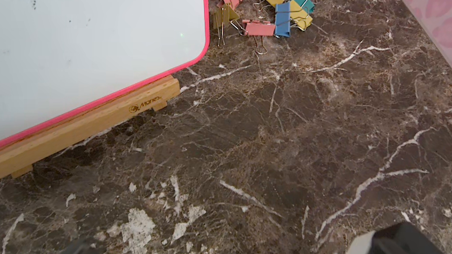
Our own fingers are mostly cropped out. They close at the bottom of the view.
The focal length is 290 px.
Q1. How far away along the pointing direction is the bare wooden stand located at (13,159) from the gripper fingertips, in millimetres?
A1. 136

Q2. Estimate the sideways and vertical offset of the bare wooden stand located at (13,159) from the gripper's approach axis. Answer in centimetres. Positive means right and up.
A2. -19.1, -7.4

